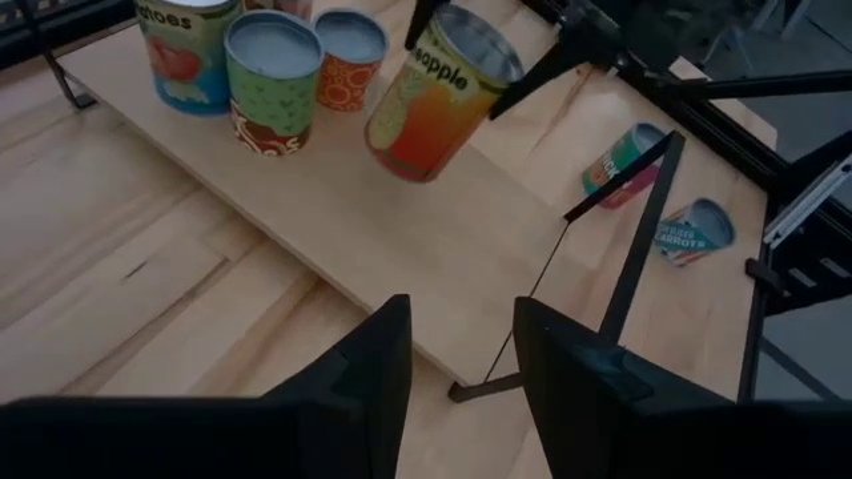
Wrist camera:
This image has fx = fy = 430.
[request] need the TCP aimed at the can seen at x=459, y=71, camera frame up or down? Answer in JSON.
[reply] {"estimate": "up"}
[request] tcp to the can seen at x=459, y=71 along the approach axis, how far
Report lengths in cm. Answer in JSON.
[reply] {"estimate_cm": 16.8}
